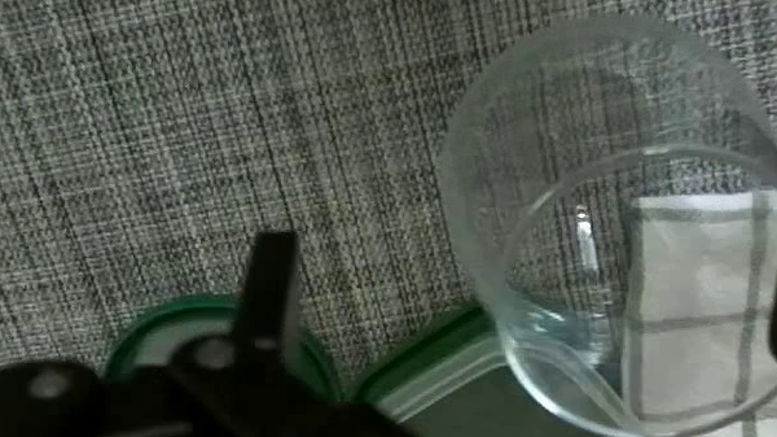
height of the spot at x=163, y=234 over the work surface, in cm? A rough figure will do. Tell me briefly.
Its height is 0 centimeters.
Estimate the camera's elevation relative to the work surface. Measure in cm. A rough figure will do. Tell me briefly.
It's 29 centimeters up.
